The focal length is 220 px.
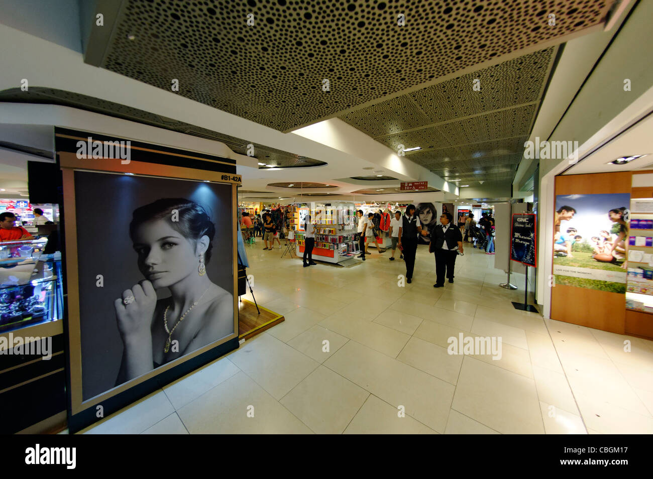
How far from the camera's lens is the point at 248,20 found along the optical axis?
3.46 feet

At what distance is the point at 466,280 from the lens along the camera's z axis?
19.9 feet

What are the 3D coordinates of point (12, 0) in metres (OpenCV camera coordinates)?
(-1.48, -1.12, 1.03)

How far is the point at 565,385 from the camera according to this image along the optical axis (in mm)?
2355

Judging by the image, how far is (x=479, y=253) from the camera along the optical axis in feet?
34.2

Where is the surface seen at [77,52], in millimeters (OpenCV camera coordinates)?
(-1419, -1062, 1240)

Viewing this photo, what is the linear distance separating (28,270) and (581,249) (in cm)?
754

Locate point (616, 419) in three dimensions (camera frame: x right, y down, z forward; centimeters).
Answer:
(260, 161, 196)

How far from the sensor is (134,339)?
2184mm

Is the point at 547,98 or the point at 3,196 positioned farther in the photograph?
the point at 3,196

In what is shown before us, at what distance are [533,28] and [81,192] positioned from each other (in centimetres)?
333

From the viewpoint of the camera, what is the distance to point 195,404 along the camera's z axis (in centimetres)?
213

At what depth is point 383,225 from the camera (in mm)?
10102

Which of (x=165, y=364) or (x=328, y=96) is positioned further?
(x=165, y=364)

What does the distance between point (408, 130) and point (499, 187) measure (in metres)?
11.8

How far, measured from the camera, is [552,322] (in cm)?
377

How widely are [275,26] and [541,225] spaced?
5183 millimetres

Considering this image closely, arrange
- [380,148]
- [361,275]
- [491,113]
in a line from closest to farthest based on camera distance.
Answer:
[491,113] < [380,148] < [361,275]

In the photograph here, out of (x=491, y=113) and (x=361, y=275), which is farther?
(x=361, y=275)

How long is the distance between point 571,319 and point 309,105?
534cm

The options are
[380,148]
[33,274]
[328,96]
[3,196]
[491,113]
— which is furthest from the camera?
[3,196]

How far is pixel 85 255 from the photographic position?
75.5 inches

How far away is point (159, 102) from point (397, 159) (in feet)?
15.9
